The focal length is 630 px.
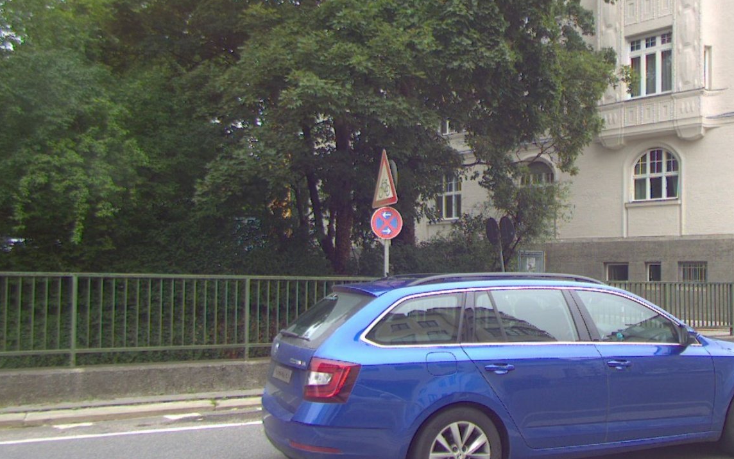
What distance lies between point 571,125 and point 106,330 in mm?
10193

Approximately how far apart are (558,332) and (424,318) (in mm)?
992

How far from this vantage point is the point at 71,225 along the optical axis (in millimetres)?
11001

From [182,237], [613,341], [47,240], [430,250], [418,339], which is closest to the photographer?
[418,339]

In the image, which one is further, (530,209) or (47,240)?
(530,209)

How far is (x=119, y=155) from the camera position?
11.8 metres

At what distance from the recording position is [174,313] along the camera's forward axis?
13561 mm

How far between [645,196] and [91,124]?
17794mm

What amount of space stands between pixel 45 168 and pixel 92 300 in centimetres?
305

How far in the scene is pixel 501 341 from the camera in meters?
4.23

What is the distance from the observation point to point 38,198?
39.1 ft

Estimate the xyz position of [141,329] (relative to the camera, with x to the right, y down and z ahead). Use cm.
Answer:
(-447, 195, 1327)

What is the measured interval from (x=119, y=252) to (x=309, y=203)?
549cm

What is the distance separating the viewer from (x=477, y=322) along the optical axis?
4.31 m

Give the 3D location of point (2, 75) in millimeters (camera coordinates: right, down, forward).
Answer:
(-5906, -2395, 11296)

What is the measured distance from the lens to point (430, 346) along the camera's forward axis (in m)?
3.99

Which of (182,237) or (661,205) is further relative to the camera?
(661,205)

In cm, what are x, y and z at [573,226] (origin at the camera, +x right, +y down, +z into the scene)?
(811, -12, 2406)

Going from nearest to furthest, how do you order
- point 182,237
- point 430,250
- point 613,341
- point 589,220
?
point 613,341 < point 182,237 < point 430,250 < point 589,220

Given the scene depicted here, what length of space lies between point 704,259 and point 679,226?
1.42 metres

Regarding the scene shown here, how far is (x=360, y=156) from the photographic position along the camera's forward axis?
15474mm

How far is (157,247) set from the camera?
1348cm

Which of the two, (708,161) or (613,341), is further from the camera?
(708,161)
